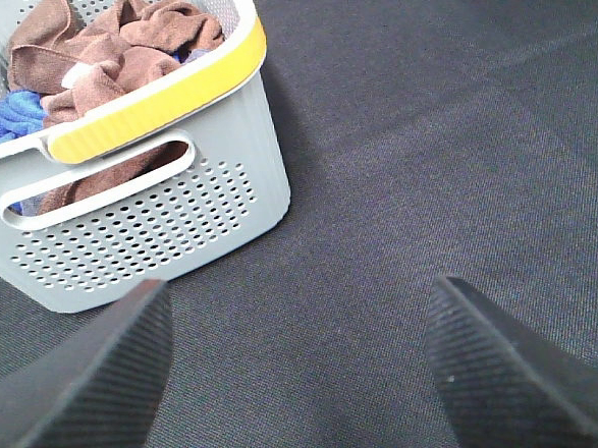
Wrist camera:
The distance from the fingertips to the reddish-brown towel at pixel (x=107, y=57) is 439 mm.
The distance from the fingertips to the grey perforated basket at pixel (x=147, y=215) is 257 mm.
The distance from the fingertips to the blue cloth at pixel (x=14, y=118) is 445 mm.
